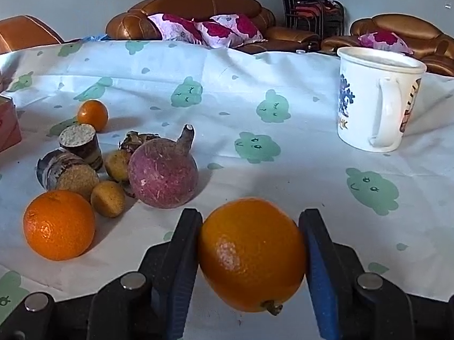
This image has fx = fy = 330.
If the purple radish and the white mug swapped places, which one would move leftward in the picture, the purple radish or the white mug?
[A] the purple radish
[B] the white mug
[B]
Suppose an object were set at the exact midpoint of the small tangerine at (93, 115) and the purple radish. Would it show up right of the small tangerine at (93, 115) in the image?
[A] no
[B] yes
[B]
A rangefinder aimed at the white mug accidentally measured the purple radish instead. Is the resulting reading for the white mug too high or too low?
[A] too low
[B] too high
[A]
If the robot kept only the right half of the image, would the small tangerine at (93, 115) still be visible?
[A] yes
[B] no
[B]
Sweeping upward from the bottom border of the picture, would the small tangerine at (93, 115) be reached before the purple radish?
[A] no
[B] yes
[A]
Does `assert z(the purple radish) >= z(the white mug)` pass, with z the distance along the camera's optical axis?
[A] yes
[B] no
[B]
